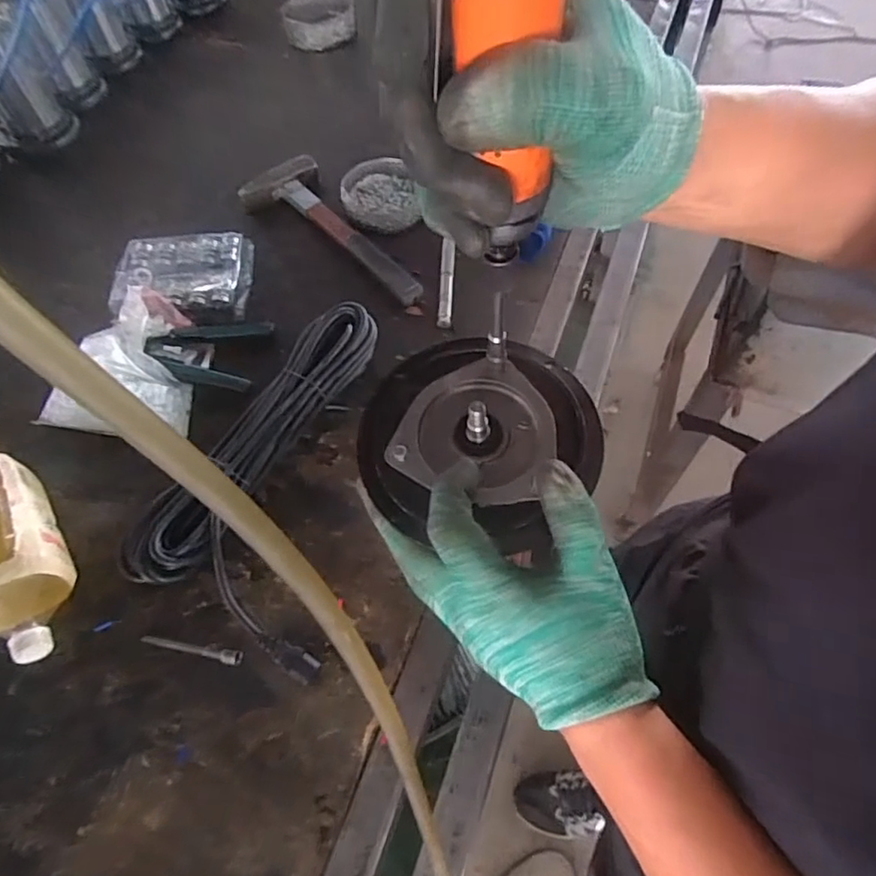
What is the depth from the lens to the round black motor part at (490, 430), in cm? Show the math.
Edges: (356, 445), (605, 445)
Physical size parallel to the image plane ≈ 14.6 cm
Size in pixels = 605 − 356 = 249 px
Focal length ≈ 590 px
Distance = focal length × physical size ÷ size in pixels = 590 × 14.6 ÷ 249 = 34.6 cm
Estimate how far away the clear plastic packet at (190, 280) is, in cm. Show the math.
Edges: (114, 272), (253, 275)
Physical size parallel to the image plane ≈ 18.8 cm
Size in pixels = √((253 − 114)² + (275 − 272)²) = 139 px
Distance = focal length × physical size ÷ size in pixels = 590 × 18.8 ÷ 139 = 79.8 cm
